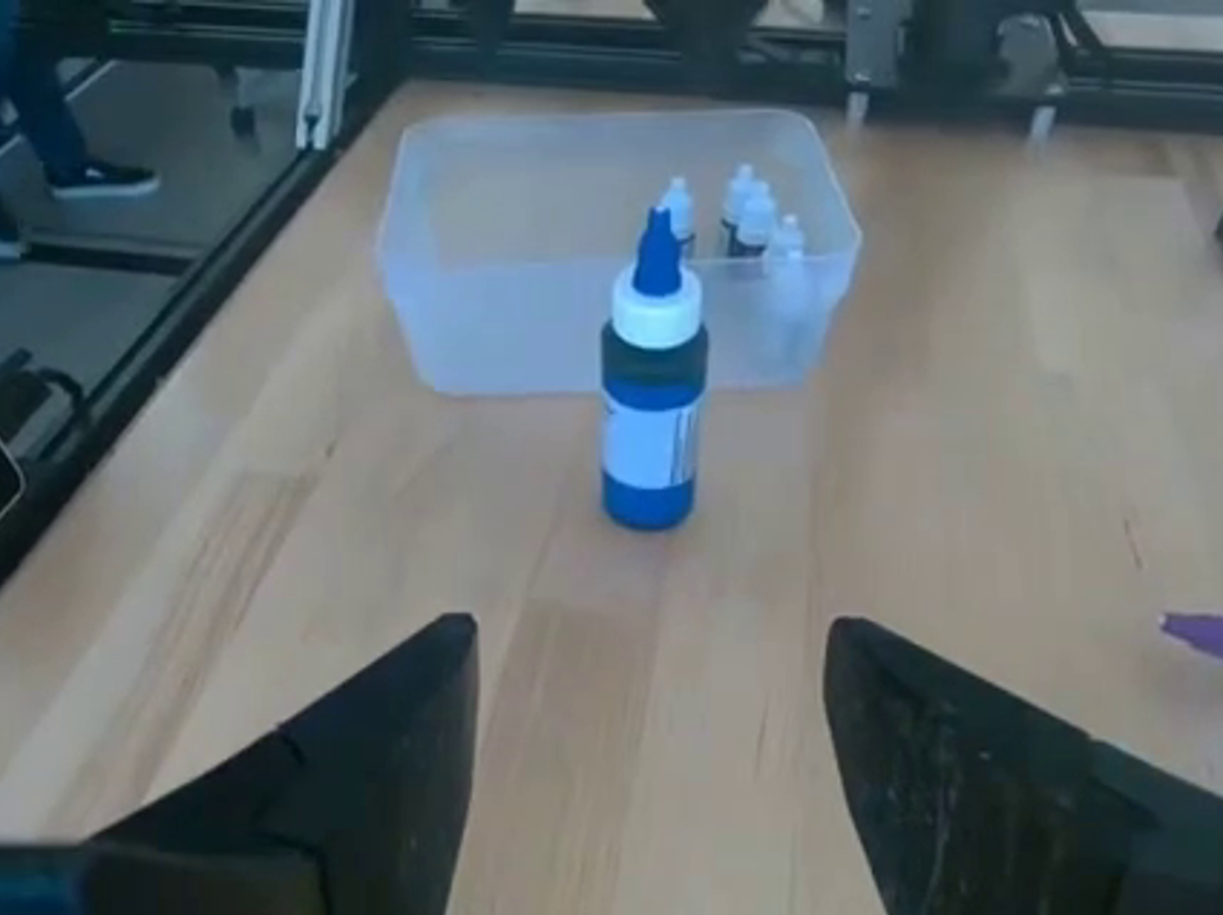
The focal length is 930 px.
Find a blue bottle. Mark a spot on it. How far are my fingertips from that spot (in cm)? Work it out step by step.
Where the fingertips would meet: pixel (661, 671), depth ≈ 10.9 cm
Blue bottle: pixel (651, 332), depth ≈ 28.3 cm
Ahead = object depth − fingertip depth = 28.3 − 10.9 = 17.4 cm
Right of the fingertips ≈ 1.4 cm
Down from the fingertips ≈ -7.4 cm
Straight-line distance = √(ahead² + right² + down²) = √(17.4² + 1.4² + (-7.4)²) = 19.0 cm
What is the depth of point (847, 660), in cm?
9.8
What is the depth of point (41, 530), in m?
0.354
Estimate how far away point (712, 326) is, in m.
0.362
